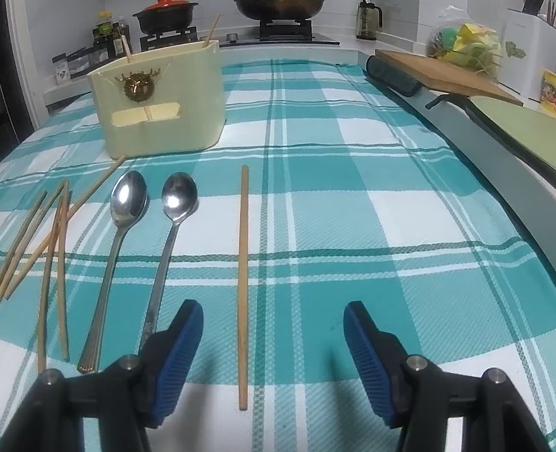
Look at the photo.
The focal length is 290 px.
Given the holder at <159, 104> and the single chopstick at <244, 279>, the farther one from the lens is the holder.
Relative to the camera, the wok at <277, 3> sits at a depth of 72.7 cm.
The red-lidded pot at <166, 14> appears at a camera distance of 76.3 cm.
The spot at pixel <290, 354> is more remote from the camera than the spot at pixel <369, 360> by 6.7 cm.
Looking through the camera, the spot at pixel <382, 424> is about 11.8 cm away.
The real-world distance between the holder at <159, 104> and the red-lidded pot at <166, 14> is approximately 80.0 cm.
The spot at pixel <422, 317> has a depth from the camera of 16.6 cm.
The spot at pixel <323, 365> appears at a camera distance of 14.8 cm.
